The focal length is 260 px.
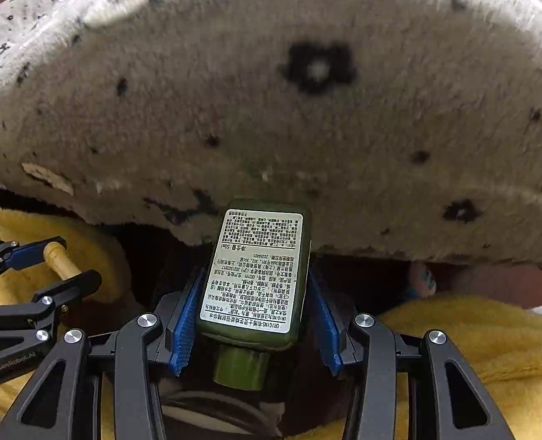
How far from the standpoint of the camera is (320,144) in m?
0.115

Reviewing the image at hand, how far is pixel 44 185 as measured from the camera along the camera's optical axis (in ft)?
0.757

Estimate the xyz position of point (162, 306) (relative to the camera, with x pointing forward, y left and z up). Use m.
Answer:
(0.085, 0.039, -0.032)

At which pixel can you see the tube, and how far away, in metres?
(58, 262), 0.140 metres

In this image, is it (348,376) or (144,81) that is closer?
(348,376)

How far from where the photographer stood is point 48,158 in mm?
164

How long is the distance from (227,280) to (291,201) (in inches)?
3.02

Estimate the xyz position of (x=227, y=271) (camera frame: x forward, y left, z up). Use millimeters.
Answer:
(101, 17, -21)

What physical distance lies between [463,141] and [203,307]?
13.5cm

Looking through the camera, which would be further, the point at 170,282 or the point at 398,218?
the point at 170,282

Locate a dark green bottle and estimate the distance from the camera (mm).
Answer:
(253, 264), 102 mm

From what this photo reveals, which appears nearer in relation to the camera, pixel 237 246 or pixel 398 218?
pixel 237 246

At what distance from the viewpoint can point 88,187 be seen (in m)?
0.201

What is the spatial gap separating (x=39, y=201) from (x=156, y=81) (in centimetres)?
40.1

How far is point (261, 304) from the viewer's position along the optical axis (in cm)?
9.4

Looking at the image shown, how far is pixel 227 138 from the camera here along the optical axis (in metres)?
0.124

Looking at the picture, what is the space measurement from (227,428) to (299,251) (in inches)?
12.23

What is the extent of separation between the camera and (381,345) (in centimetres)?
6.5

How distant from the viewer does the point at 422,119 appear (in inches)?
3.56
